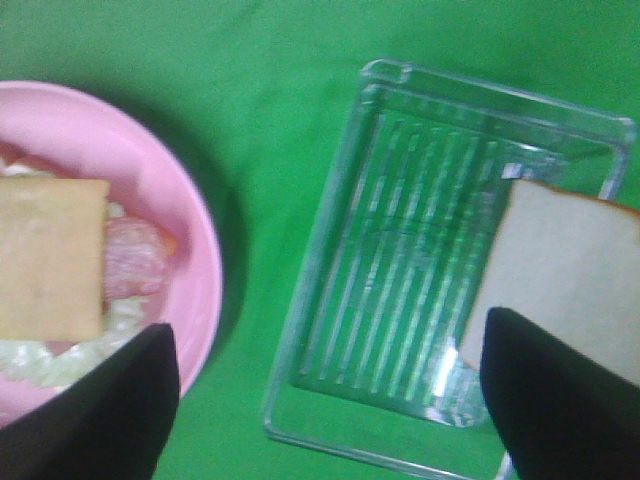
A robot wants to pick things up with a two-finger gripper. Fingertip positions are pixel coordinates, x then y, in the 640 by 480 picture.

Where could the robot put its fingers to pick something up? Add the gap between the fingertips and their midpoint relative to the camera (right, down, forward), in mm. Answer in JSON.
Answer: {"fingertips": [[477, 117], [495, 61]], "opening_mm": 31, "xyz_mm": [93, -74, 281]}

